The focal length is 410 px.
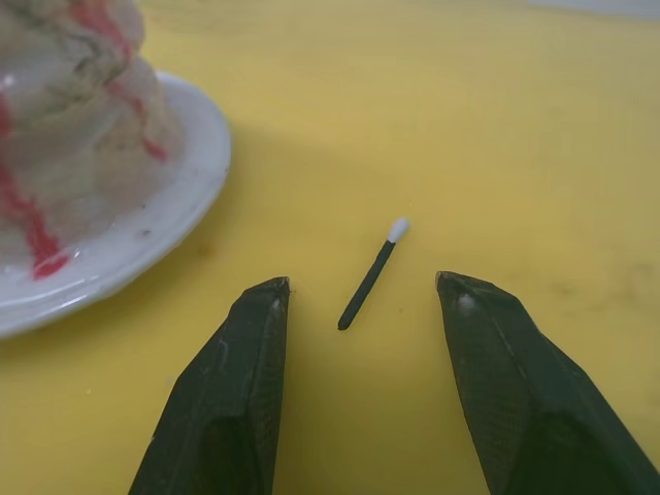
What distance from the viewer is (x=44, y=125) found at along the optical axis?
0.277 feet

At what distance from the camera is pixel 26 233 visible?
92 millimetres

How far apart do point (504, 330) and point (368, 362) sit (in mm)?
39

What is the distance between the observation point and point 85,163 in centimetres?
9.4

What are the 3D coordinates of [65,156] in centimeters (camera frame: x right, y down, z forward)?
(-5.9, -2.1, 9.0)

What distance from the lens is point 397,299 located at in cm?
11.2

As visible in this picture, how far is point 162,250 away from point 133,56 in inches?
1.89

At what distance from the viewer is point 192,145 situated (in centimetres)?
12.2

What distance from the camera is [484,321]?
7.4cm

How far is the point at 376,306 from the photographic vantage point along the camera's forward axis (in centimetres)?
11.0

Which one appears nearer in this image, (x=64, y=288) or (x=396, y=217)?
(x=64, y=288)

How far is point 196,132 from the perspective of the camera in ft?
0.420

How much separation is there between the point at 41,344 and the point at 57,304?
0.59 inches

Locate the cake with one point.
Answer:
(73, 112)

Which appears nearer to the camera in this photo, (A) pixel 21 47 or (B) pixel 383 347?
(A) pixel 21 47

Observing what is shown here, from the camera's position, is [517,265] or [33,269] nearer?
[33,269]

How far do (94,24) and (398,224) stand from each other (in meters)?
0.091

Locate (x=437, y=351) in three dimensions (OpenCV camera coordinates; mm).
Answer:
(28, 26, 102)
